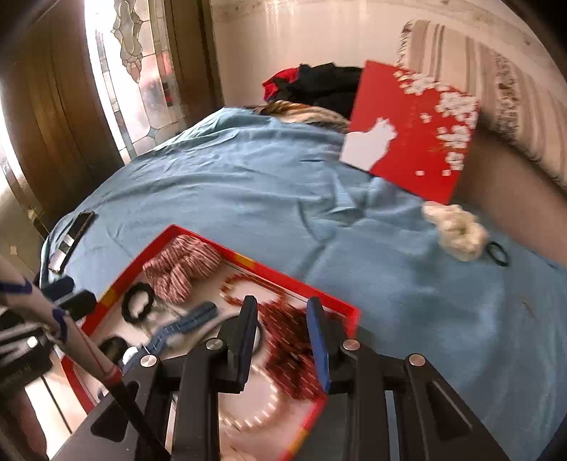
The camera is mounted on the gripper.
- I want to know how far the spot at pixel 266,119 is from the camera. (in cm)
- Along the camera's viewing axis, the spot at pixel 266,119 is 54.6 cm out.
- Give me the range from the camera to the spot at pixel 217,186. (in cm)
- In camera coordinates, the spot at pixel 217,186 has a depth of 37.4 cm.
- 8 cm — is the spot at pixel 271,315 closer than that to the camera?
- no
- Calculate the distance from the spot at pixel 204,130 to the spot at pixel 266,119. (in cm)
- Taking depth into account, the spot at pixel 204,130 and the spot at pixel 266,119 are 18.3 cm apart.
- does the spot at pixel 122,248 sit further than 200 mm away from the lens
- yes
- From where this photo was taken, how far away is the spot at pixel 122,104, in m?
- The range from the camera to the spot at pixel 122,104 is 0.603 m.
